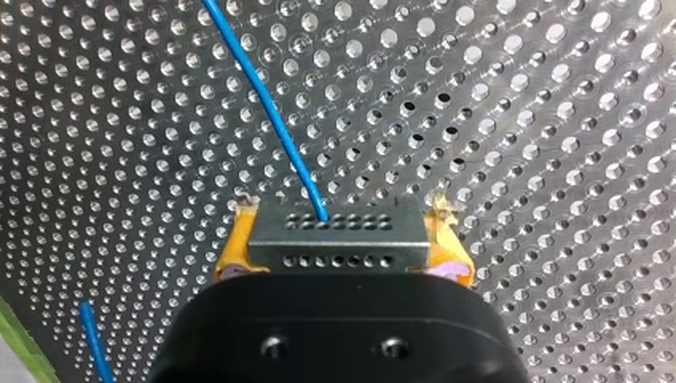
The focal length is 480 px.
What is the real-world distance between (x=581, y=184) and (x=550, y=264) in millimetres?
57

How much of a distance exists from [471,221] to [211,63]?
182 millimetres

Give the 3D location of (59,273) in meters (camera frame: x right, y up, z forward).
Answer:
(-0.240, -0.059, 0.414)

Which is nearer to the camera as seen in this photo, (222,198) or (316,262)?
(316,262)

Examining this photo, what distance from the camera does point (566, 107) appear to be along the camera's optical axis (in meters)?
0.248

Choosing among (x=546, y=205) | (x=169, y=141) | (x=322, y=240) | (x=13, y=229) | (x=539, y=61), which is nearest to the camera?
(x=322, y=240)

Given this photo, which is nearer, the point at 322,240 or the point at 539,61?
the point at 322,240

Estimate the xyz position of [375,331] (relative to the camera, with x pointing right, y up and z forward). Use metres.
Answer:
(0.006, -0.020, 0.076)

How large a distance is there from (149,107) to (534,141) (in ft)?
0.768

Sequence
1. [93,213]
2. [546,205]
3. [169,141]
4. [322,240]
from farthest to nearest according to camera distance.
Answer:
[93,213] → [169,141] → [546,205] → [322,240]

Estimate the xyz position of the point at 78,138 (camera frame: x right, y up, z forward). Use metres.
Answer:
(-0.182, 0.047, 0.336)

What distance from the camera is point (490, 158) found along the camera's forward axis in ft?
0.893

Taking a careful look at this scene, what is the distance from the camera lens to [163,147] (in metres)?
0.321

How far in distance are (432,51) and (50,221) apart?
1.065 ft

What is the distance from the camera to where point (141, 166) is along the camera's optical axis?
0.338 m

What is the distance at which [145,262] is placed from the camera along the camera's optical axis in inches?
14.89

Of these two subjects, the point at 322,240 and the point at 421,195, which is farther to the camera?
the point at 421,195

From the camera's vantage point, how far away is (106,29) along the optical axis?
29.1 centimetres

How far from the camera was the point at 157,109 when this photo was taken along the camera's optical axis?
30.9cm

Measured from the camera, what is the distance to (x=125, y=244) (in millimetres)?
374

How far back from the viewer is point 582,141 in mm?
254

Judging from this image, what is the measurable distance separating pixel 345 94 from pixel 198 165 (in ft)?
0.375

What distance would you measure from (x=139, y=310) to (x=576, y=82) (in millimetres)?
365
